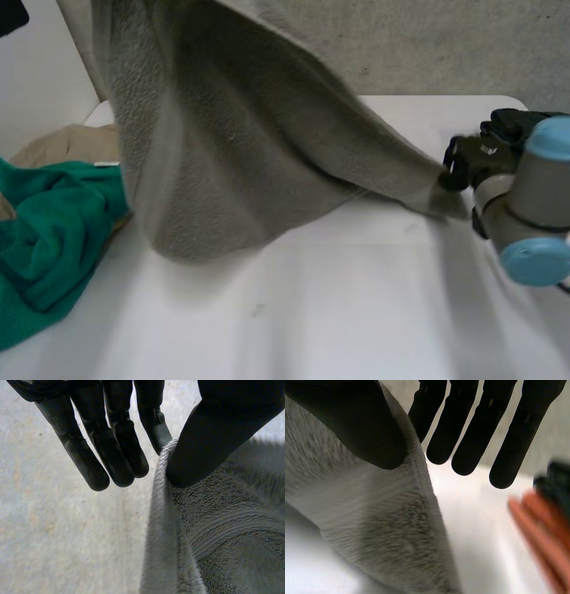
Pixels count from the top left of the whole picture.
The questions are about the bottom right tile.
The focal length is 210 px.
In this image, is the flat orange cloth at (550, 553) over 30 centimeters away from the camera? -> no
Point (536, 556) or point (538, 441), which one's closer? -> point (536, 556)
Quick one: depth of point (550, 481)? In cm, please. -> 28.1
Work out how far point (507, 412) is from the camera's viewpoint. In cm, please. -> 53.0
